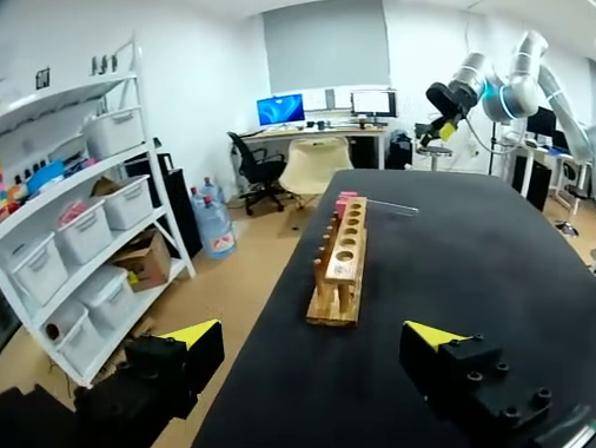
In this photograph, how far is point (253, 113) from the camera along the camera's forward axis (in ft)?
10.307

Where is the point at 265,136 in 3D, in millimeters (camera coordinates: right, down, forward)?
(-362, -966, 2601)

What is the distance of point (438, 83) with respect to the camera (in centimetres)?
46.7

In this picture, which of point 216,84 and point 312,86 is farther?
point 312,86

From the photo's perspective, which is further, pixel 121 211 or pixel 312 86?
pixel 312 86

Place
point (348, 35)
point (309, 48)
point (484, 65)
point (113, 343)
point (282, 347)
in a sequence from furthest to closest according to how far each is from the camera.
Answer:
1. point (309, 48)
2. point (348, 35)
3. point (113, 343)
4. point (484, 65)
5. point (282, 347)

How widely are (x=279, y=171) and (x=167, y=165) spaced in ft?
3.380

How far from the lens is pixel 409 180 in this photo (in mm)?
792

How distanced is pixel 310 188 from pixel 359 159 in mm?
1014

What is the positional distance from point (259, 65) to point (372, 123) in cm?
169.6

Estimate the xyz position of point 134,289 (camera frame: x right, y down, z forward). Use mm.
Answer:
(-1043, 400, 1291)

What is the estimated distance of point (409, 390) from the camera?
20.3cm

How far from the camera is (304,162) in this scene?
2105mm

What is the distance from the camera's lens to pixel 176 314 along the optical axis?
1354 millimetres

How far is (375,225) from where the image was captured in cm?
53.6

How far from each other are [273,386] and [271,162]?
221.3cm

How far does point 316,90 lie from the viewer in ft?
9.287

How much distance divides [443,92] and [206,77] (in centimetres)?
252.7

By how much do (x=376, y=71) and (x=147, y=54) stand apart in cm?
248.8

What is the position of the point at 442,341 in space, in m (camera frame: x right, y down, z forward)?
(0.056, 0.045, 0.077)

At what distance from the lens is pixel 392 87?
2.563 metres

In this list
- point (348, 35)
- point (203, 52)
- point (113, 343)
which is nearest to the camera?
point (113, 343)

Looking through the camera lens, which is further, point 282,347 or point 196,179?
point 196,179
